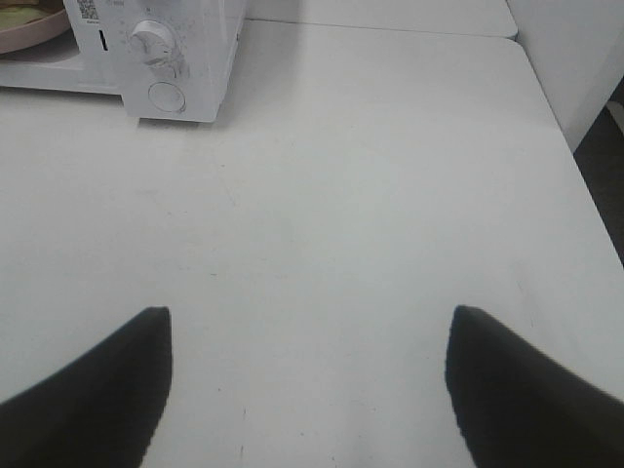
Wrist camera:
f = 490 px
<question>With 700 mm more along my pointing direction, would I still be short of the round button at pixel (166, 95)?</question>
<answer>no</answer>
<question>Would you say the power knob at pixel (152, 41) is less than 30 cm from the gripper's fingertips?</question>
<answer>no</answer>
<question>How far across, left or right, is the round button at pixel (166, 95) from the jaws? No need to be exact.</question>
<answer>left by 14 cm</answer>
